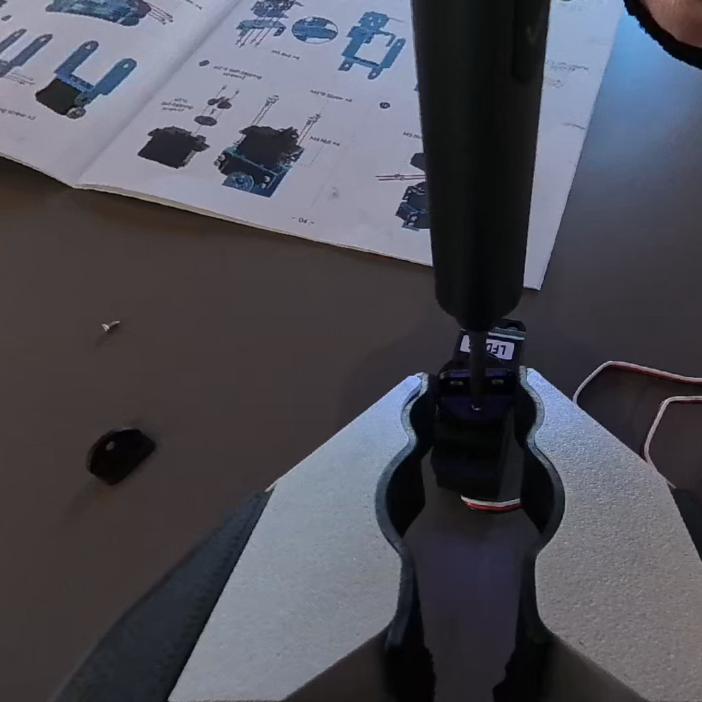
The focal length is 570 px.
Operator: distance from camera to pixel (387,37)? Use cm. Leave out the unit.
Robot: 33.7
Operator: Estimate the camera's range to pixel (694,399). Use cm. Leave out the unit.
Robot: 17.9
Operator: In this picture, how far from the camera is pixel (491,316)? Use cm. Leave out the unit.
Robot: 9.9
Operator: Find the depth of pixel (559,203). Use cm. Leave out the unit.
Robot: 24.8
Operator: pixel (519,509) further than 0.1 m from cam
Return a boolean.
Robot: true
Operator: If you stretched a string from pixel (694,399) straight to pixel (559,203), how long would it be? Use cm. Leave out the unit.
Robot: 10.9
